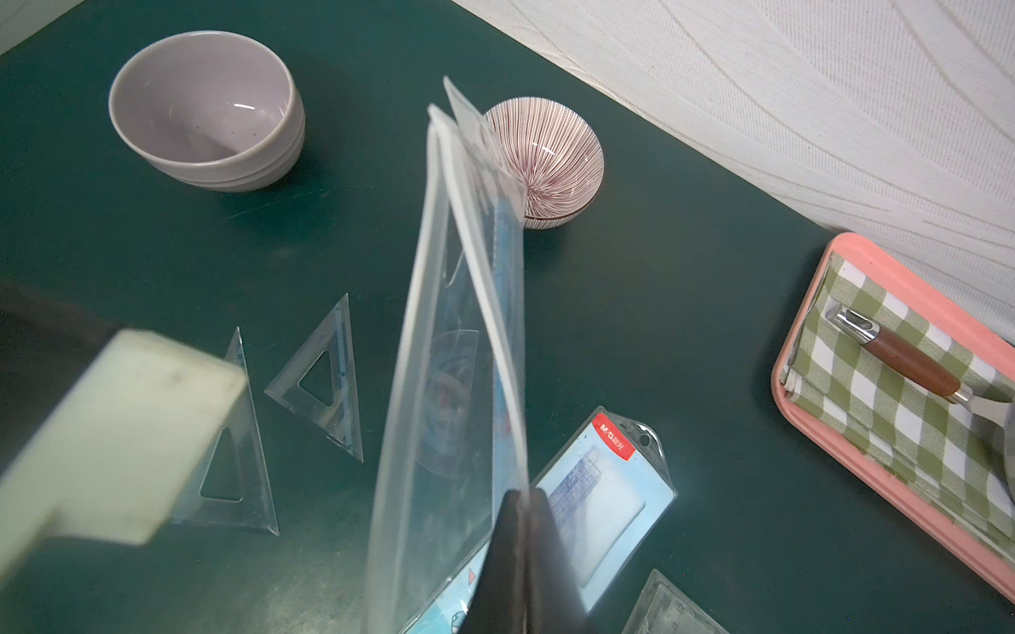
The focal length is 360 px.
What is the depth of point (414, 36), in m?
0.386
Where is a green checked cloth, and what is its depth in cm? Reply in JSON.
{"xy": [928, 441], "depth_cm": 32.9}
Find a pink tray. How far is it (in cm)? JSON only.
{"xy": [854, 247], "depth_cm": 37.7}
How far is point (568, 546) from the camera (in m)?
0.255
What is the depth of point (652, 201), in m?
0.374
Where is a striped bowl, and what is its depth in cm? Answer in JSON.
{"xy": [547, 139], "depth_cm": 33.1}
